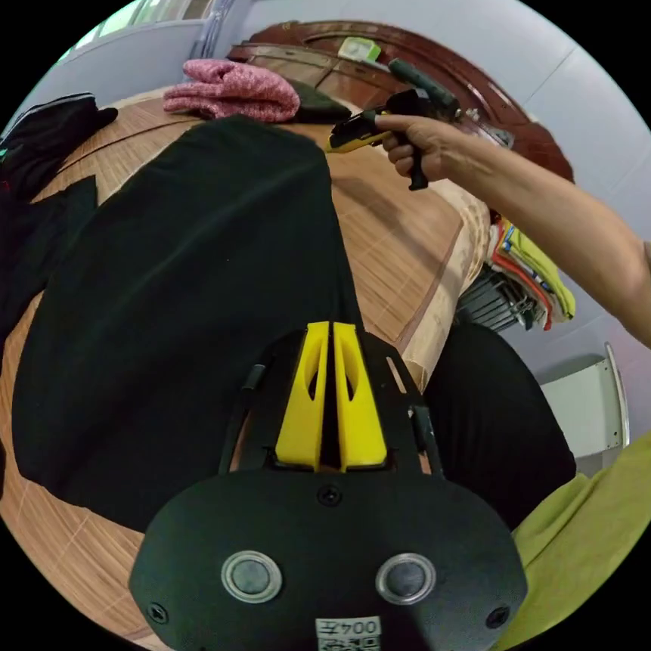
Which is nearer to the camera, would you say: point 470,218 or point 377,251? Point 377,251
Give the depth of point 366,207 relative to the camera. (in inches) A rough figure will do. About 14 in
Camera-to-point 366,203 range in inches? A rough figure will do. About 14 in
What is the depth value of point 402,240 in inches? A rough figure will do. About 13 in
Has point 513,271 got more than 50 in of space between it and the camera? No
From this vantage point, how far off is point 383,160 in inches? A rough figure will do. About 22 in
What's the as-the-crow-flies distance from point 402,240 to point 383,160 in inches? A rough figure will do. About 18 in
